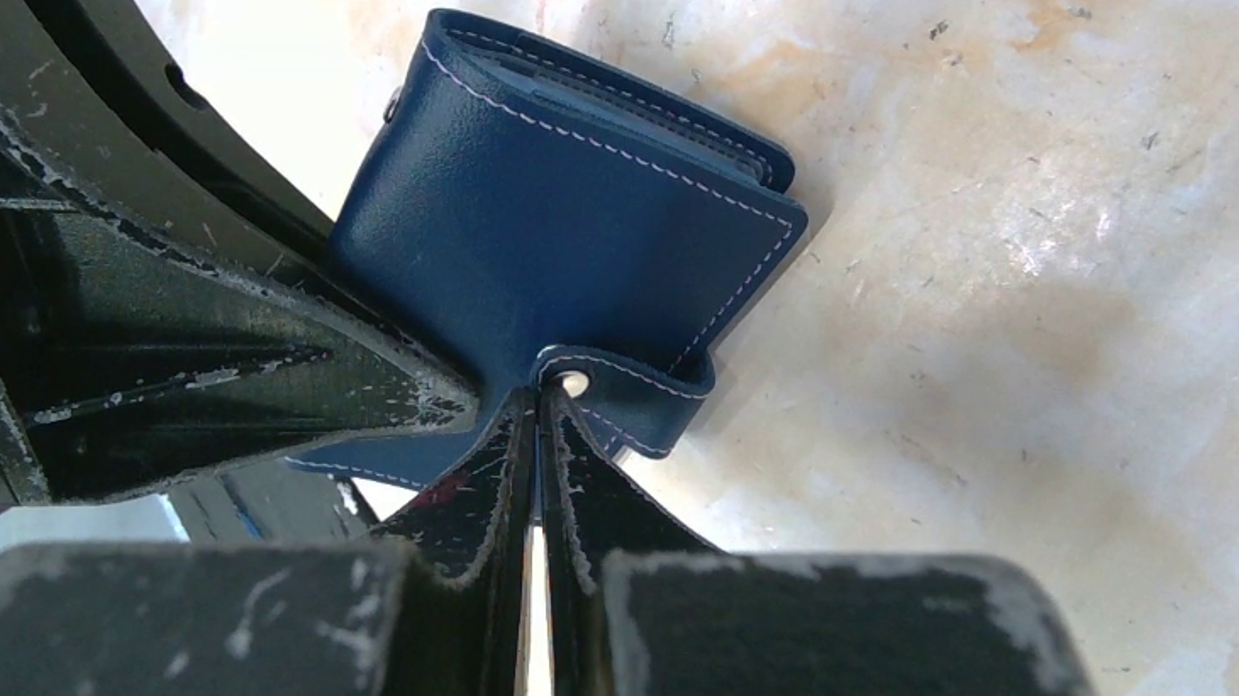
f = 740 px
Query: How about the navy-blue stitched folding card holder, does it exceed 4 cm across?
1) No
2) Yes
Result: 2
